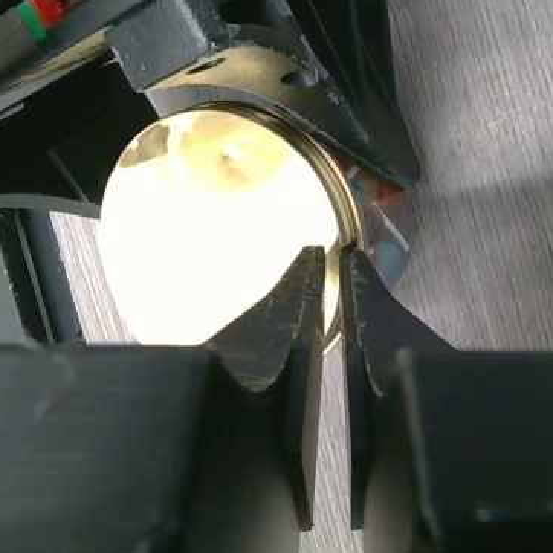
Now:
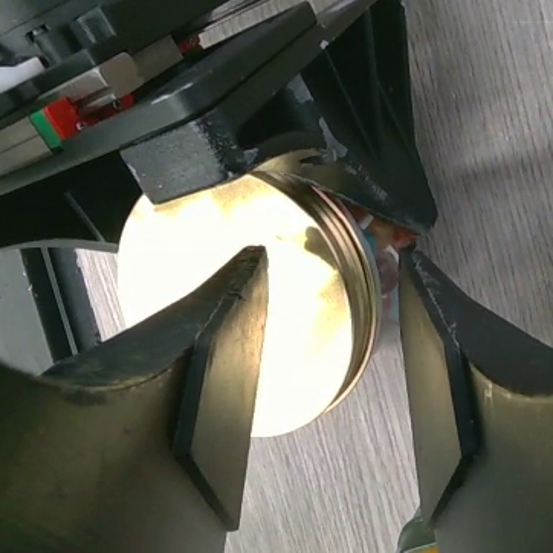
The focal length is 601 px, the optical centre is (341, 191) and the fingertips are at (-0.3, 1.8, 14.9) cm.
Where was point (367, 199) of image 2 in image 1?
[350, 140]
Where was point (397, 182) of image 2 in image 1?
[380, 133]
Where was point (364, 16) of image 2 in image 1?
out of view
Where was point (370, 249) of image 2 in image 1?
[357, 197]
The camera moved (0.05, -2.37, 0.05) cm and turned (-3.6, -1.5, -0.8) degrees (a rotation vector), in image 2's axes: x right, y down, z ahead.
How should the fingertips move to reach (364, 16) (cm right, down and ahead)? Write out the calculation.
Same point in image 1: out of view, so can't triangulate
Depth ≈ 15.5 cm
Right of the camera = (x − centre x) × depth ÷ focal length = (364 − 341) × 15.5 ÷ 601 = 0.6 cm
Down from the camera = (y − centre y) × depth ÷ focal length = (16 − 191) × 15.5 ÷ 601 = -4.5 cm
From the fingertips = (right, down, depth) − fingertips = (0.6, -4.5, 15.5) − (-0.3, 1.8, 14.9) = (0.9, -6.3, 0.6) cm
Between the fingers? no
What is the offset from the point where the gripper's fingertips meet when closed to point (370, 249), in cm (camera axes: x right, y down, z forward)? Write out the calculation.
Same point in image 1: (357, 197)
Lens distortion: small
Without the rotation = (357, 197) rotated by (3.6, 1.5, 0.8) degrees = (373, 160)
Disparity in y = 160 − 249 = -89 px
Pixels from centre = 160 − 191 = -31 px
Depth = (focal length × move down − pixels from centre × move ahead) ÷ disparity = (601 × (-2.37) − (-31) × 0.05) ÷ (-89) = (-1424.37 − (-1.55)) ÷ (-89) = -1422.82 ÷ (-89) = 16.0 cm
Right of the camera = (x − centre x) × depth ÷ focal length = (370 − 341) × 16.0 ÷ 601 = 0.8 cm
Down from the camera = (y − centre y) × depth ÷ focal length = (249 − 191) × 16.0 ÷ 601 = 1.5 cm
From the fingertips = (right, down, depth) − fingertips = (0.8, 1.5, 16.0) − (-0.3, 1.8, 14.9) = (1.1, -0.3, 1.1) cm
Between the fingers? maybe
